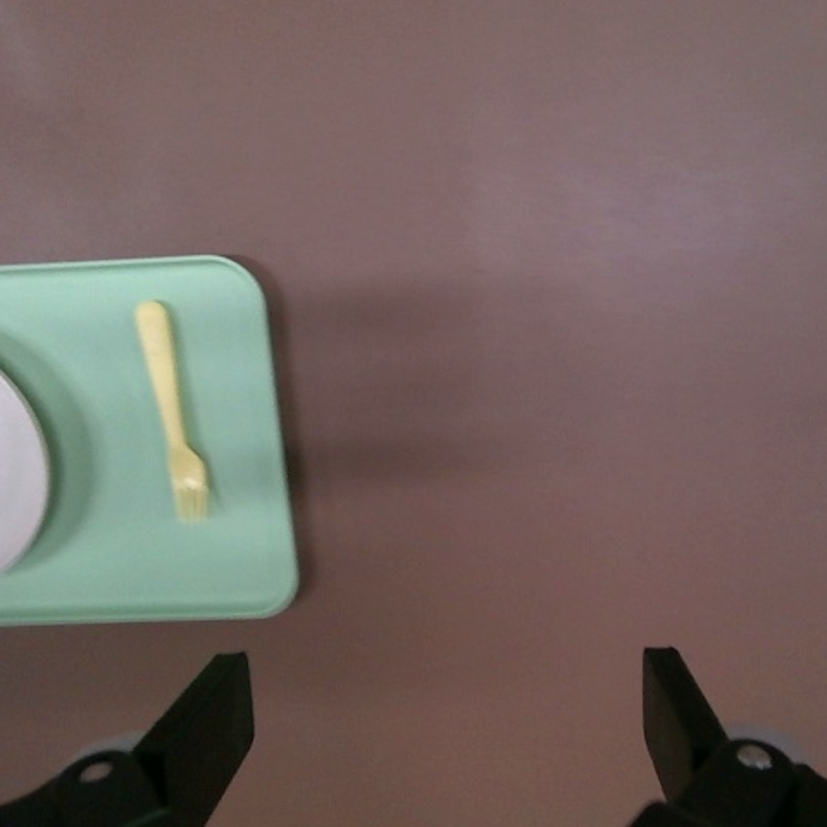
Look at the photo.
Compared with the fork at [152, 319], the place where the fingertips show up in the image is lower.
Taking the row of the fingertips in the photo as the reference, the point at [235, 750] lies below it.
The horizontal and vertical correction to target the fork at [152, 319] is 22.0 centimeters to the left and 9.2 centimeters up.
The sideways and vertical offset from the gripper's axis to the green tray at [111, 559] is 27.4 centimeters to the left and 8.7 centimeters down.
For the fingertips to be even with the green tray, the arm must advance 33.1 centimeters.
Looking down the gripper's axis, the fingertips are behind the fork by 30.7 centimeters.
